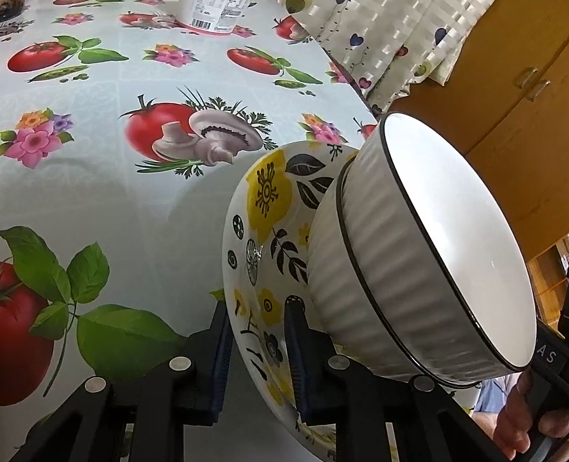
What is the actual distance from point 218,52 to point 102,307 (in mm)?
297

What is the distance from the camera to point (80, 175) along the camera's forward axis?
12.5 centimetres

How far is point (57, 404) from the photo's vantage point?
68mm

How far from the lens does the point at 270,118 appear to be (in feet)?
0.78

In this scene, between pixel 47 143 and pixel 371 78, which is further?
pixel 371 78

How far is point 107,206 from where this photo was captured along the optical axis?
0.13 m

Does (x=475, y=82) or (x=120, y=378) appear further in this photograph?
(x=475, y=82)

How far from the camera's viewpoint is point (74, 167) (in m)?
0.12

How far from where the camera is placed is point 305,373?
7.5 centimetres

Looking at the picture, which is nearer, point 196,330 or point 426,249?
point 426,249

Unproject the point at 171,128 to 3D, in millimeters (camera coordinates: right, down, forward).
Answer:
(-77, -72, 175)

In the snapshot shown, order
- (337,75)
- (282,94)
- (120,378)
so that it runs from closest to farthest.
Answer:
(120,378) → (282,94) → (337,75)

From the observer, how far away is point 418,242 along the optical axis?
7.4 cm

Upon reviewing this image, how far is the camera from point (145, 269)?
121mm

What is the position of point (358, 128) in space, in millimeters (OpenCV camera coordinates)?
(92, -123, 317)

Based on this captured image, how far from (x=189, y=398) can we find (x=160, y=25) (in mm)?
394

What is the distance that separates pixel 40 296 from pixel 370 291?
13.6 centimetres

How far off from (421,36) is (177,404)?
0.97m

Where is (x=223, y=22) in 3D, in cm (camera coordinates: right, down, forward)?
(-7.3, -27.9, 29.3)

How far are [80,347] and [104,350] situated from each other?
0.01 metres

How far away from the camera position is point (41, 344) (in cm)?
7.8

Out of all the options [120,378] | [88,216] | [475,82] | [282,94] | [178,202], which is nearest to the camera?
[120,378]

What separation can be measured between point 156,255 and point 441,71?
1009 mm
